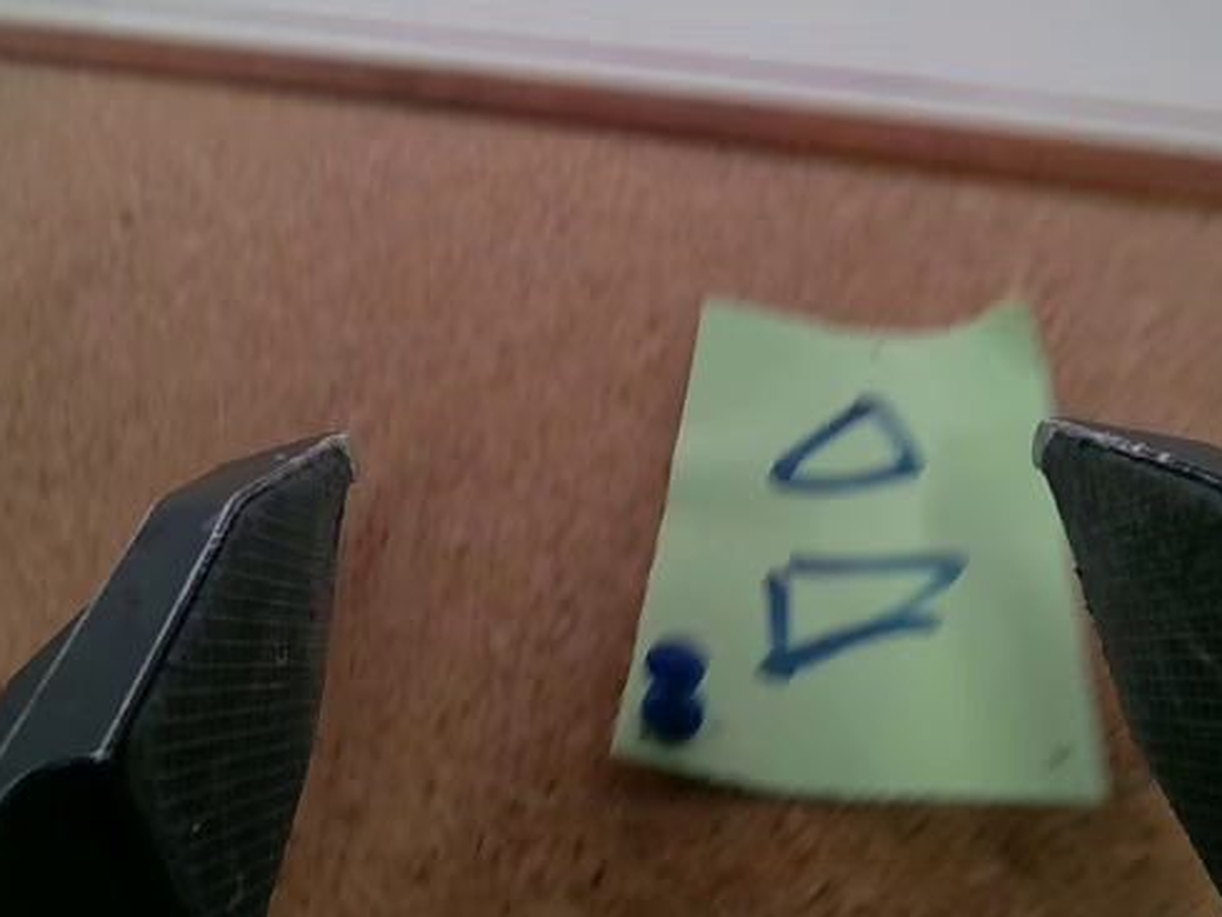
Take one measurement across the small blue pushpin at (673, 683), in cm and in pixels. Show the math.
True size ≈ 1.2 cm
Endpoints: (670, 743), (676, 638)
Size in pixels = √((676 - 670)² + (743 - 638)²) = 105 px
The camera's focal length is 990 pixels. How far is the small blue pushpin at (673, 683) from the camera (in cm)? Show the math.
Depth = focal length · true size / size in pixels = 990 · 1.2 / 105 = 11.3 cm
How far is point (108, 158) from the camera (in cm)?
22.6
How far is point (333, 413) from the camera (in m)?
0.157
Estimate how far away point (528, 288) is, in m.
0.176
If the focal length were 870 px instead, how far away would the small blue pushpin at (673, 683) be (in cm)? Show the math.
Depth = focal length · true size / size in pixels = 870 · 1.2 / 105 = 9.9 cm
